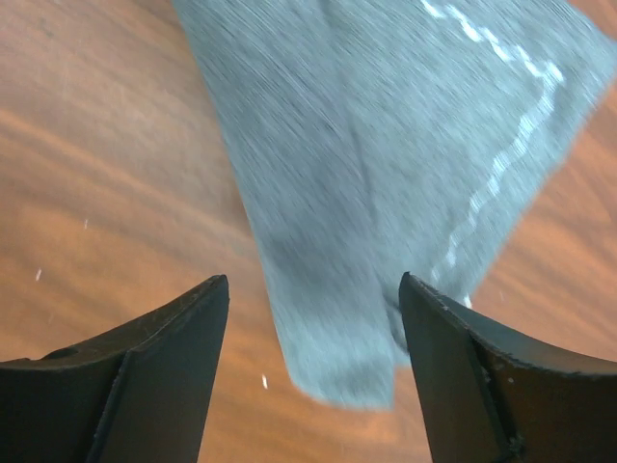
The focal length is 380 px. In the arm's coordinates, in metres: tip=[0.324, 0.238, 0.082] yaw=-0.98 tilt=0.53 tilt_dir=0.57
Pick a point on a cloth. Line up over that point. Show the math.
Cloth: pixel (395, 129)
Spot straight below the gripper: (312, 242)
Offset right in the image ≈ 0.042 m
Offset up in the image ≈ 0.054 m
Image right, in the arm's axes = (cos(yaw), sin(yaw)) = (cos(-0.98), sin(-0.98)) = (0.557, -0.830)
Image up, in the arm's axes = (-sin(yaw), cos(yaw)) = (0.830, 0.557)
Move = offset right · image right + offset up · image up = 0.042 · (0.557, -0.830) + 0.054 · (0.830, 0.557) = (0.068, -0.005) m
Goal = tip + move = (0.324, 0.238) + (0.068, -0.005) = (0.392, 0.233) m
Distance to move = √(0.068² + (-0.005)²) = 0.068 m
Lined up to begin with (within 0.02 m)? 0.068 ≥ 0.02, so no
